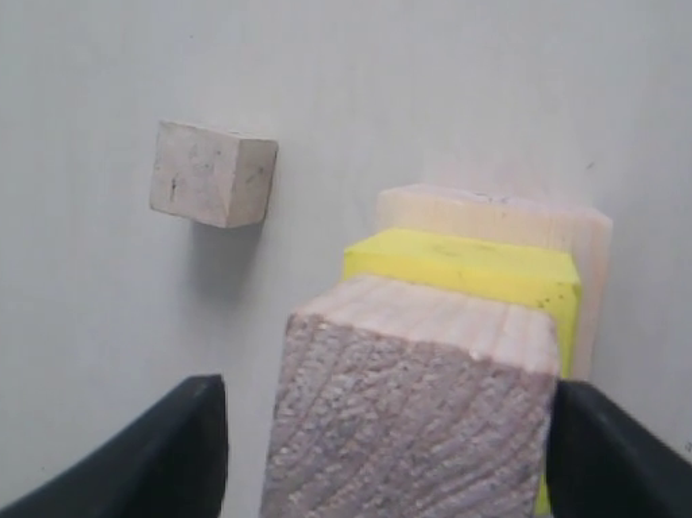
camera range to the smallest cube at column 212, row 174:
28.6 cm
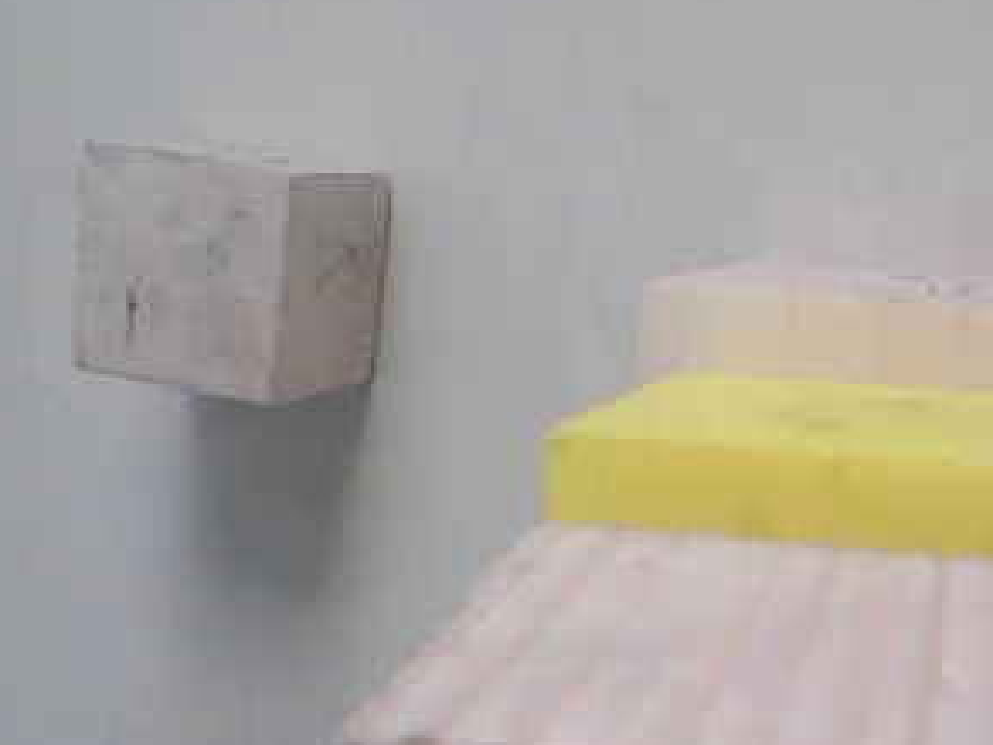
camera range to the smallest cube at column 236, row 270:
28.2 cm
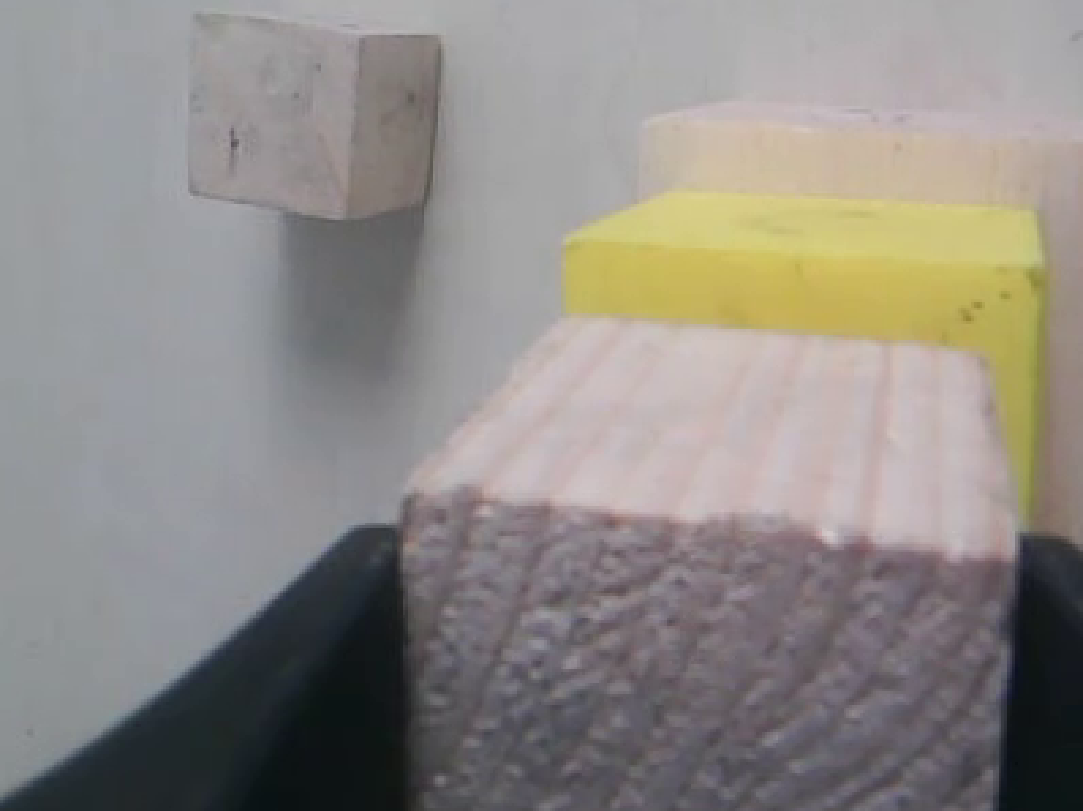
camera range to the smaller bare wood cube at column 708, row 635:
9.9 cm
